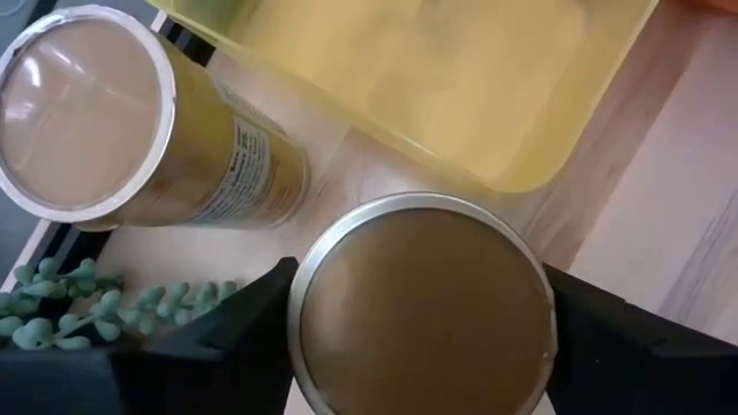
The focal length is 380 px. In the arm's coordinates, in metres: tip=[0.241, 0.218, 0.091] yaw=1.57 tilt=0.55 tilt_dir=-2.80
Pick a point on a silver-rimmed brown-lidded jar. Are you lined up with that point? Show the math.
Silver-rimmed brown-lidded jar: at (421, 306)
Going straight down, the gripper lands at: (406, 276)
Error right in the image: about 0.006 m
Error up in the image: about -0.006 m
Image right, in the arm's axes = (cos(yaw), sin(yaw)) = (cos(1.57), sin(1.57)) = (0.001, 1.000)
Image up, in the arm's axes = (-sin(yaw), cos(yaw)) = (-1.000, 0.001)
Move = error right * image right + error up * image up = 0.006 * (0.001, 1.000) + (-0.006) * (-1.000, 0.001) = (0.006, 0.006) m
New position = tip + move = (0.241, 0.218) + (0.006, 0.006) = (0.247, 0.224) m
Distance to move = sqrt(0.006^2 + 0.006^2) = 0.008 m
Lined up (within 0.02 m)? 0.008 < 0.02, so yes
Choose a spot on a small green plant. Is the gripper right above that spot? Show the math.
Small green plant: at (107, 306)
Going straight down, the gripper lands at: (406, 276)
Error right in the image: about -0.138 m
Error up in the image: about -0.014 m
Image right, in the arm's axes = (cos(yaw), sin(yaw)) = (cos(1.57), sin(1.57)) = (0.001, 1.000)
Image up, in the arm's axes = (-sin(yaw), cos(yaw)) = (-1.000, 0.001)
Move = error right * image right + error up * image up = -0.138 * (0.001, 1.000) + (-0.014) * (-1.000, 0.001) = (0.014, -0.138) m
New position = tip + move = (0.241, 0.218) + (0.014, -0.138) = (0.255, 0.080) m
Distance to move = sqrt(0.014^2 + (-0.138)^2) = 0.139 m
Lined up (within 0.02 m)? 0.139 >= 0.02, so no
